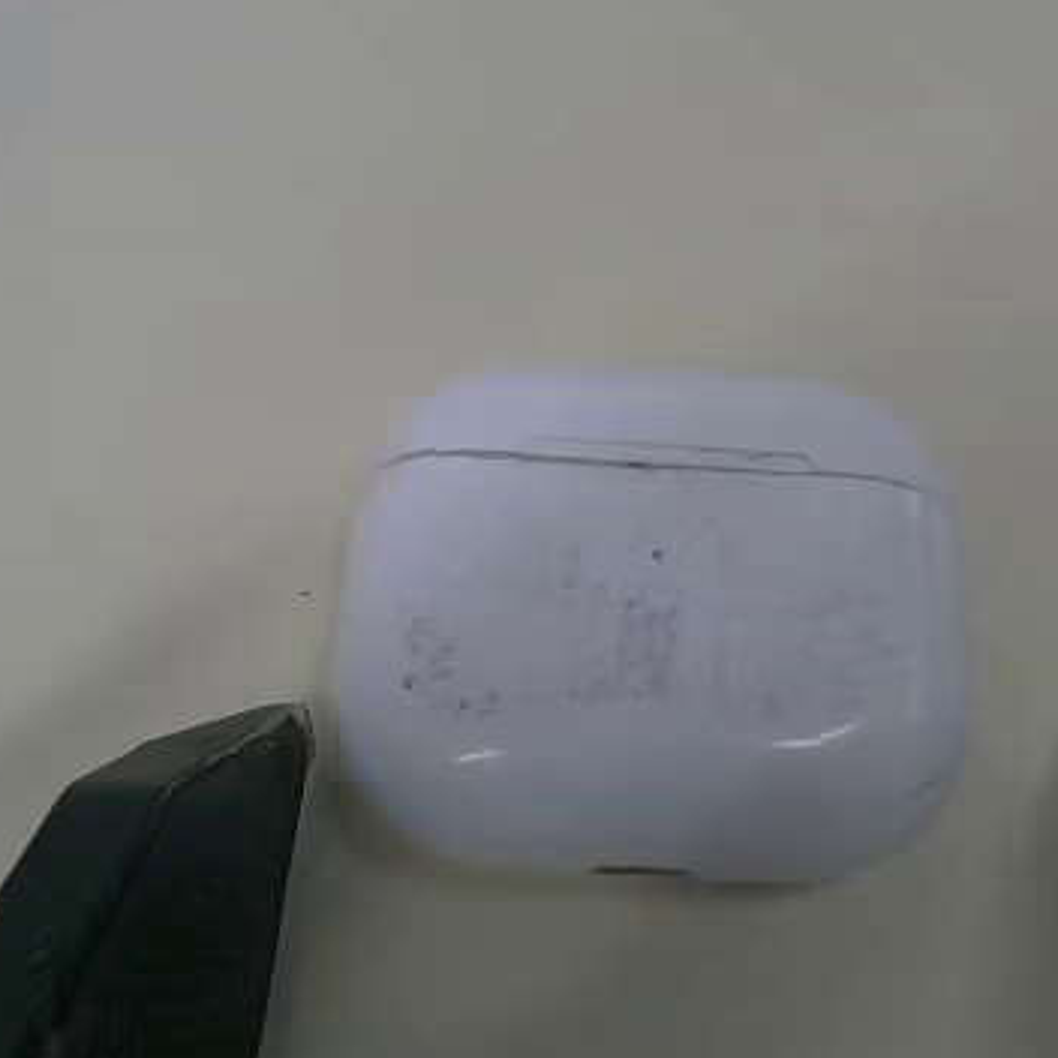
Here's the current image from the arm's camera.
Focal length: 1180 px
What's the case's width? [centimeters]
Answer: About 4.9 centimeters
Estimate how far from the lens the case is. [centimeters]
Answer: About 8.9 centimeters
